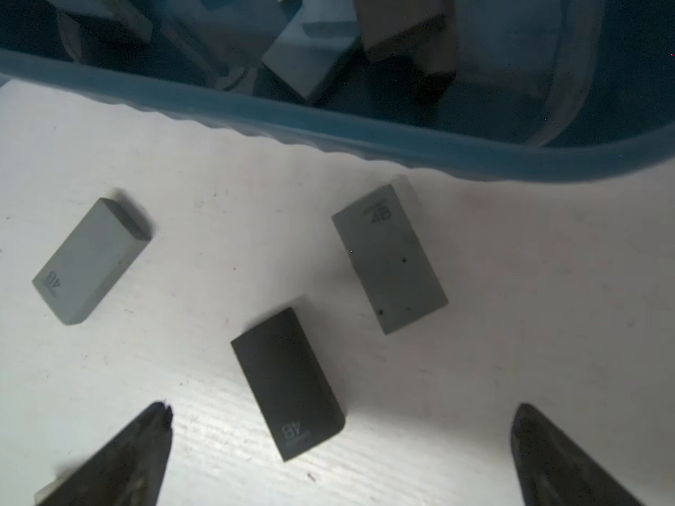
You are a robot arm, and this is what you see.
Explaining to a person looking back at the camera: is the grey eraser at (x=106, y=241) on their left or right relative to the black eraser at (x=285, y=378)?
right
A lid slides in horizontally and hides the grey eraser at (x=106, y=241) only after hiding the black eraser at (x=285, y=378). From which side of the image does it enter: left or right?
right
